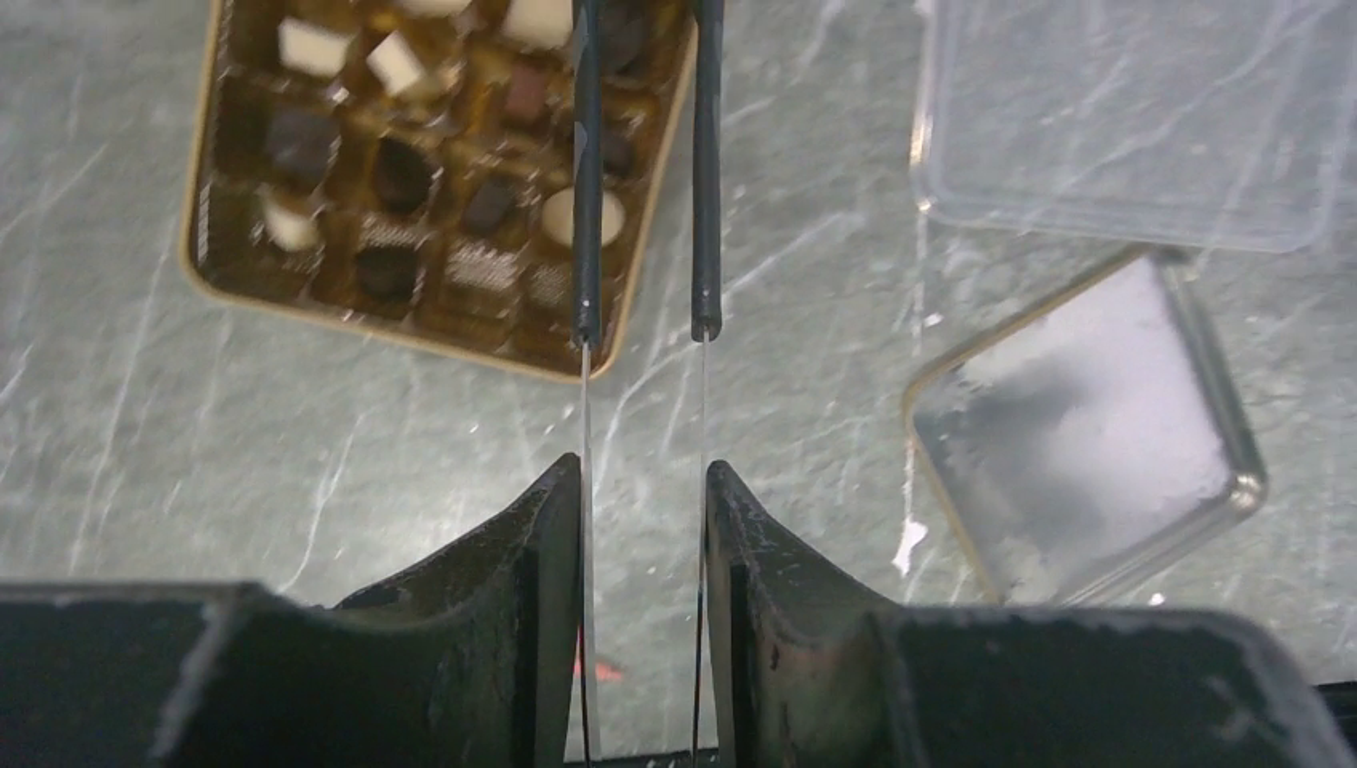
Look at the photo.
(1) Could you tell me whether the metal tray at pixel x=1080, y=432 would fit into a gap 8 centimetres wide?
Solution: No.
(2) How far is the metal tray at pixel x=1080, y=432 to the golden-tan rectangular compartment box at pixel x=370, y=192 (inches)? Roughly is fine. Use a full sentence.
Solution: The metal tray at pixel x=1080, y=432 and the golden-tan rectangular compartment box at pixel x=370, y=192 sit about 16 inches from each other.
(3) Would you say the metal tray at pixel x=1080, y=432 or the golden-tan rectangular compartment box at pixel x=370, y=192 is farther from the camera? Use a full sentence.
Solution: Comparing how far the metal tray at pixel x=1080, y=432 and the golden-tan rectangular compartment box at pixel x=370, y=192 are from the camera, the farther is the metal tray.
